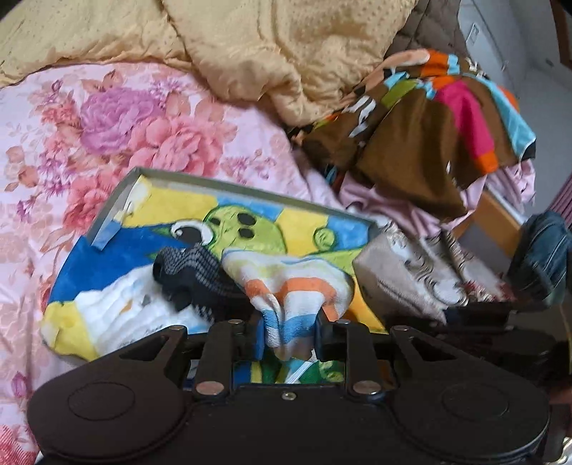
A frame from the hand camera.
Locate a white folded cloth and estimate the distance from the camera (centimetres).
column 118, row 308, 17 cm

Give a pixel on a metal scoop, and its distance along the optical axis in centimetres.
I can't see the metal scoop here.

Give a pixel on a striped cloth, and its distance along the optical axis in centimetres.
column 297, row 293, 14 cm

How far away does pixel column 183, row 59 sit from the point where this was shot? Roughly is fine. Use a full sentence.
From the lens, pixel column 183, row 59 is about 36 cm away.

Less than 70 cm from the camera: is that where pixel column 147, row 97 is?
Yes.

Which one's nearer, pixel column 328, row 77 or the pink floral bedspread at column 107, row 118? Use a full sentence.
When pixel column 328, row 77 and the pink floral bedspread at column 107, row 118 are compared by distance to the camera, the closer is the pink floral bedspread at column 107, row 118.

